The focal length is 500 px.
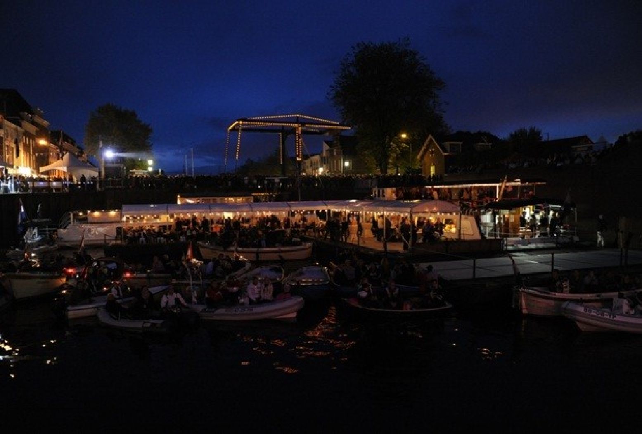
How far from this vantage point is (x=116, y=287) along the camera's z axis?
66.7 feet

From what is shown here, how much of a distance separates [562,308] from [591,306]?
1.04m

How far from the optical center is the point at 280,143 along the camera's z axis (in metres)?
46.6

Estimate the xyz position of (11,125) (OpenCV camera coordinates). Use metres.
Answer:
(-35.22, -10.35, 56.59)

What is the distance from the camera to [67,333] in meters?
18.8

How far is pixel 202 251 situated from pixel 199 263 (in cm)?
836

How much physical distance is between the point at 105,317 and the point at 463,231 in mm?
21077

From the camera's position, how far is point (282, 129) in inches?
1772

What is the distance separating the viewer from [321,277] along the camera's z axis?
23.4m

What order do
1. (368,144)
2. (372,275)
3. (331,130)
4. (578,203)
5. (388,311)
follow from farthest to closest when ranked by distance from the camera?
(368,144) > (331,130) > (578,203) > (372,275) > (388,311)

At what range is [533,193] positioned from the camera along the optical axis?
3797 centimetres

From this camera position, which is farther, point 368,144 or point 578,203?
point 368,144

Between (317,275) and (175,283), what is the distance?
6.51m

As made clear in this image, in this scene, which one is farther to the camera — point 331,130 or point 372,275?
point 331,130

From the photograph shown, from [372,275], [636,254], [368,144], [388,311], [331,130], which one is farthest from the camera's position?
[368,144]

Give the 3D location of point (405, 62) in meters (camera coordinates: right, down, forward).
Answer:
(9.66, -17.65, 56.81)

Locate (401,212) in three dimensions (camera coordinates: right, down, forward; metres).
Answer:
(5.05, -0.27, 31.39)

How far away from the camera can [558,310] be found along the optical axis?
19.8 metres

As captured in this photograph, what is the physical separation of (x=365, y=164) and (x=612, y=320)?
5609 centimetres

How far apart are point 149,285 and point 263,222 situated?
1530 centimetres

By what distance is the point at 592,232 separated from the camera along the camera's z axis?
3369 cm

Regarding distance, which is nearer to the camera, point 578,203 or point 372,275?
point 372,275

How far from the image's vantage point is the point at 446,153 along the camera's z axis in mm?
68000
